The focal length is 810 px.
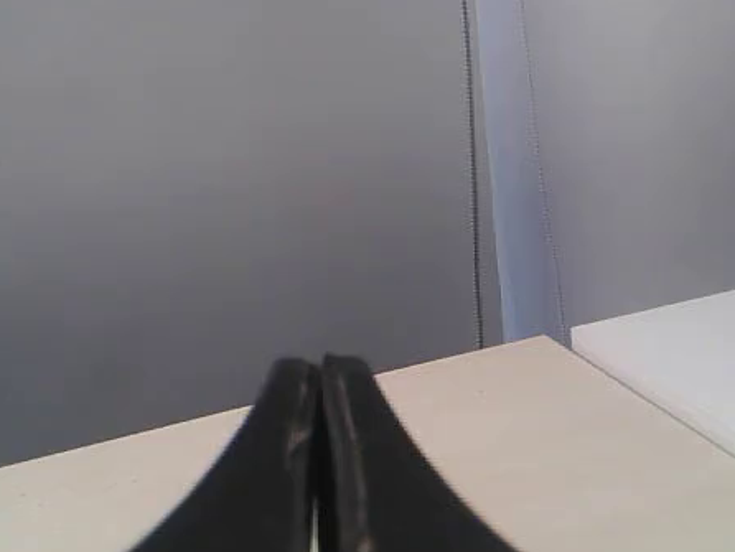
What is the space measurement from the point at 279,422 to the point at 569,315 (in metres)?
0.964

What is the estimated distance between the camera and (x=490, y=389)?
2.219 ft

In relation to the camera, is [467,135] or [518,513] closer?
[518,513]

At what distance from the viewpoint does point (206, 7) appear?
805mm

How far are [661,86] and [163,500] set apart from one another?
0.724 m

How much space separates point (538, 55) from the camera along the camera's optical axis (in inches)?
36.10

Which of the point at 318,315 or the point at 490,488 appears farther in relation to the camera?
the point at 318,315

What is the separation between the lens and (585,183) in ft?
3.214

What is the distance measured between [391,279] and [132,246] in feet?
0.978

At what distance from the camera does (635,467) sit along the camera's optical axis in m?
0.552

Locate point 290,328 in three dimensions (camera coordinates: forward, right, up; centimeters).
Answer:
(93.6, -8.8, -6.0)

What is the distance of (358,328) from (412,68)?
0.307 meters

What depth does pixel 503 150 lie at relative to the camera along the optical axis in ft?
3.101

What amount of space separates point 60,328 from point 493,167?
51.7 centimetres

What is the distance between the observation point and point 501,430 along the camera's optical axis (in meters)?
0.614

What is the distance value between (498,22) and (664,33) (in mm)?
203

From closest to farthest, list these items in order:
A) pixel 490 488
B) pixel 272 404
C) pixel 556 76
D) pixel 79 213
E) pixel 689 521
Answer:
pixel 272 404
pixel 689 521
pixel 490 488
pixel 79 213
pixel 556 76

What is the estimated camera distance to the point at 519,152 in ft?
3.118

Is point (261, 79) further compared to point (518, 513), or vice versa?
point (261, 79)

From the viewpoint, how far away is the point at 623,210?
1000 mm

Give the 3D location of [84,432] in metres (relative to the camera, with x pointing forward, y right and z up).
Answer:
(0.904, -0.311, -0.171)

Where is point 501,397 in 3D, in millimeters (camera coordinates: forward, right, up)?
(659, 105, -95)

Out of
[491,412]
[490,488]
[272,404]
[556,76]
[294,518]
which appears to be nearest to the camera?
[294,518]
